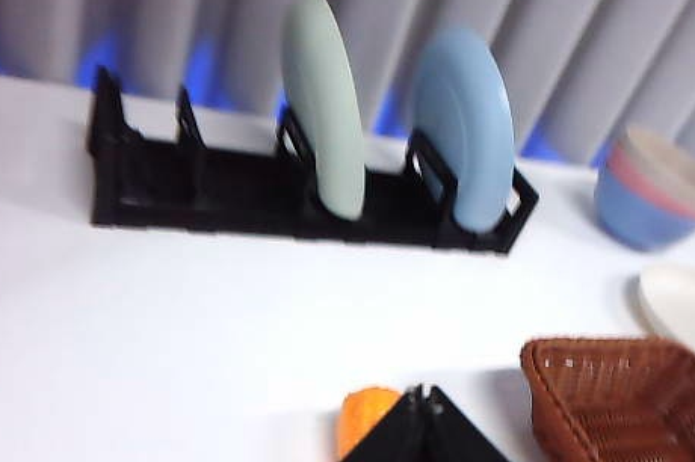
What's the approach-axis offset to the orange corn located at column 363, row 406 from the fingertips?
That'd be 25.0 cm.
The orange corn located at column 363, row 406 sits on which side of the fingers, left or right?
Left, that's it.
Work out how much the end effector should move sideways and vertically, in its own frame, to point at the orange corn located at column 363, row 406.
You'd move 3.7 cm left and 15.3 cm down.
